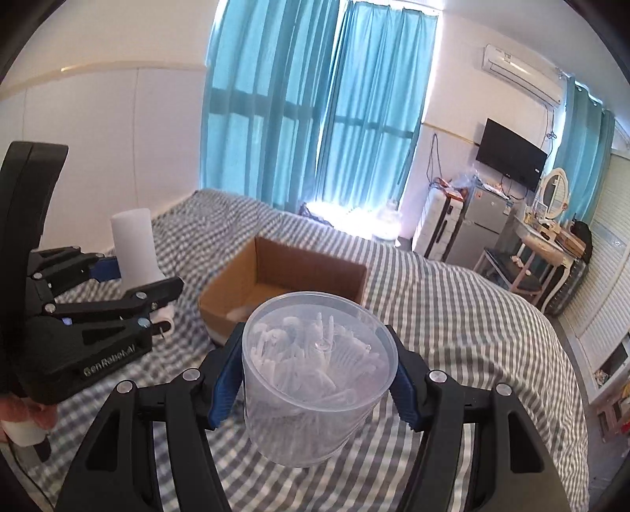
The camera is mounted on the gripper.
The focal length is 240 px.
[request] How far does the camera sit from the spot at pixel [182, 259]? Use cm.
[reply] 51.8 cm
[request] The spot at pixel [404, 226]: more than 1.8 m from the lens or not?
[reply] Yes
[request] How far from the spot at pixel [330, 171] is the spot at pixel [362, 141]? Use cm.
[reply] 46.2 cm
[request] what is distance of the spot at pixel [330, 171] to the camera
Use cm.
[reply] 239.2 cm
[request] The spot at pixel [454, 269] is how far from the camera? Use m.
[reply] 0.556 m
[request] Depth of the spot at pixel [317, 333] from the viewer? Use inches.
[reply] 3.6 in
